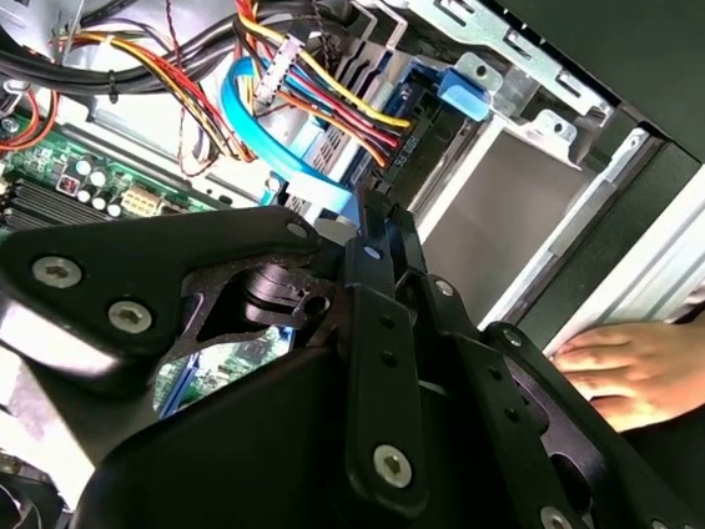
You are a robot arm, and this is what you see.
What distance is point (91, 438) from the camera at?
It's 0.064 m away.
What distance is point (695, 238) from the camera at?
It's 0.405 m away.
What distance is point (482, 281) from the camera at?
It's 0.241 m away.
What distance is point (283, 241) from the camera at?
It's 0.105 m away.
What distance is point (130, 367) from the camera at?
It's 0.066 m away.
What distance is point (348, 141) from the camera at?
It's 0.174 m away.
